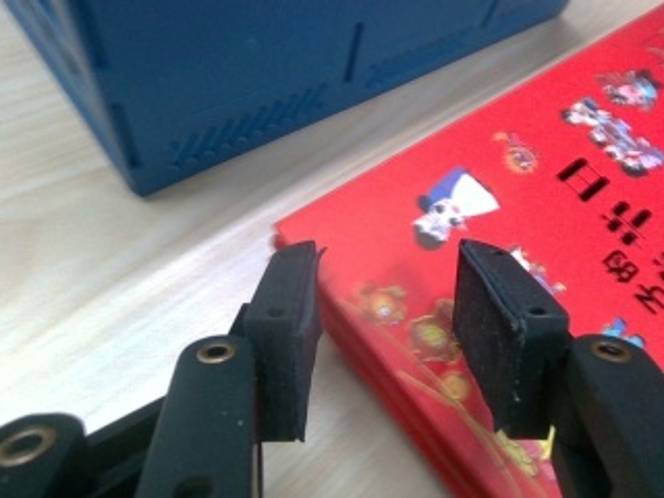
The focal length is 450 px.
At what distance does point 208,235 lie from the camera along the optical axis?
143mm

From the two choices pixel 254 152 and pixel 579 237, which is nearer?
pixel 579 237

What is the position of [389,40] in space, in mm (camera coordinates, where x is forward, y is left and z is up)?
(163, -21, 76)

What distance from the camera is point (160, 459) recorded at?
5.0cm

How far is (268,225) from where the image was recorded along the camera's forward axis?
14.8cm

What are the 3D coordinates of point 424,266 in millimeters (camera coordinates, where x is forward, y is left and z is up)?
(104, -21, -4)

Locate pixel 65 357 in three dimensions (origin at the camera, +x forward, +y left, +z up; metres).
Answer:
(0.120, 0.070, -0.029)

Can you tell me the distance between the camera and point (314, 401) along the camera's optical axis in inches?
4.82

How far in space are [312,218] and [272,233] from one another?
0.04 m

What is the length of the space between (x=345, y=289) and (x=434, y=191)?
39 mm

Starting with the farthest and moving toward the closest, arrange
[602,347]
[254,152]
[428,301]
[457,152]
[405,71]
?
[405,71], [254,152], [457,152], [428,301], [602,347]

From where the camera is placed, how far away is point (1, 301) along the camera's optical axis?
0.12 m

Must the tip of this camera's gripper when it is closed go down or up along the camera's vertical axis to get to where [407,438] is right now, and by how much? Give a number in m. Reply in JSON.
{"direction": "down", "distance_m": 0.045}

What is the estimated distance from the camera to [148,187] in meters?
0.14

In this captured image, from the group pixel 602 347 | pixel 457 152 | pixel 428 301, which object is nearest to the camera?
pixel 602 347

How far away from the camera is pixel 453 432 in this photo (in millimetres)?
90

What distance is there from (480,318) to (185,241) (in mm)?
95

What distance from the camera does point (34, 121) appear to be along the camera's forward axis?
0.15 m

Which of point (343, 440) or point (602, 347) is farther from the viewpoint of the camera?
point (343, 440)

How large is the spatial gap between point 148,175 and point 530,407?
0.12 meters

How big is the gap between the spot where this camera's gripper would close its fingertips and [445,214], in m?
0.02

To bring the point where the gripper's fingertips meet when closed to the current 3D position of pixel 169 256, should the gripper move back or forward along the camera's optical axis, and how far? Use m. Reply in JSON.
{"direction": "forward", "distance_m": 0.025}

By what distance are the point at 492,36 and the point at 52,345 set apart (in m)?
0.22

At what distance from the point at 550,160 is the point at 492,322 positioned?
79mm

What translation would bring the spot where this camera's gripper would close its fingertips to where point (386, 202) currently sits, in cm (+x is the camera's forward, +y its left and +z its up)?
(0.1, 0.0, 1.8)

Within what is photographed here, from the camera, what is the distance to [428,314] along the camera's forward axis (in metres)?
0.10

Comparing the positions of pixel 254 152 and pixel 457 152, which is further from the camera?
pixel 254 152
